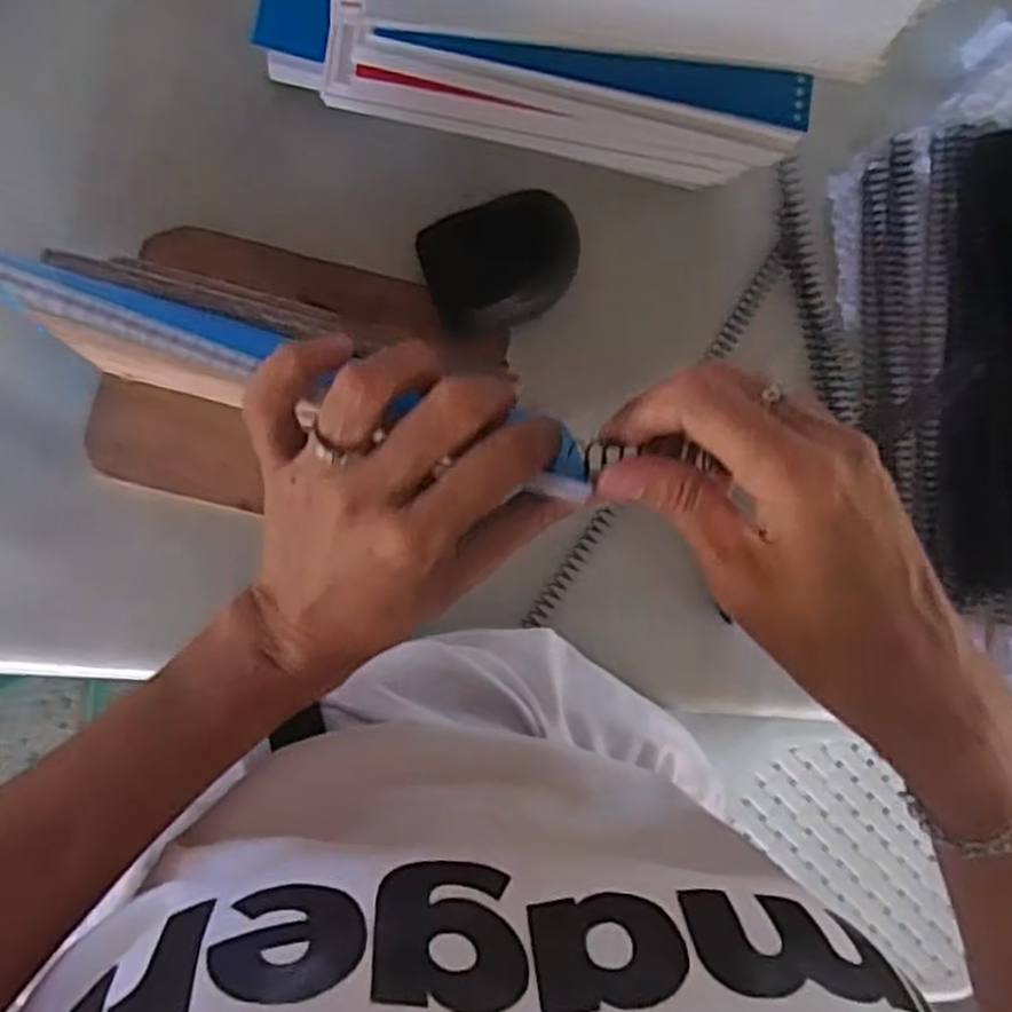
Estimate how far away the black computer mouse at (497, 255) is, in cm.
46.5
